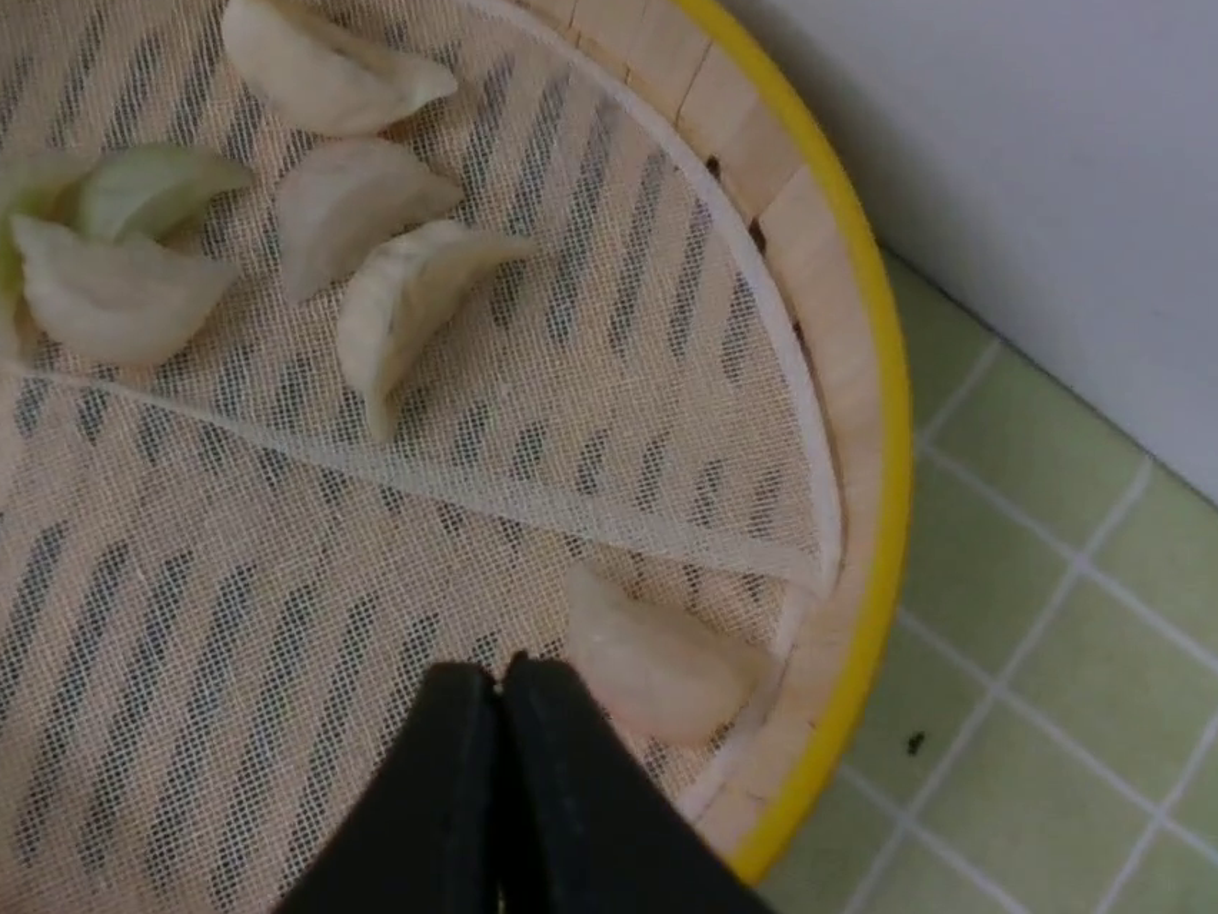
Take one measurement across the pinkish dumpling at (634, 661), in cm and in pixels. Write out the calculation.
Actual size ≈ 4.0 cm
Opposite edges: (566, 628), (740, 712)
Apparent size = √((740 - 566)² + (712 - 628)²) = 193 px
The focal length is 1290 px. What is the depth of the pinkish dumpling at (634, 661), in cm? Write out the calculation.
Depth = focal length · actual size / apparent size = 1290 · 4.0 / 193 = 26.7 cm
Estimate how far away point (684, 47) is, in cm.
29.2
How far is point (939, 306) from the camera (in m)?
0.34
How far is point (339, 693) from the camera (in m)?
0.27
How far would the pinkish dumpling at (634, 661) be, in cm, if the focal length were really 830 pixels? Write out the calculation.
Depth = focal length · actual size / apparent size = 830 · 4.0 / 193 = 17.2 cm
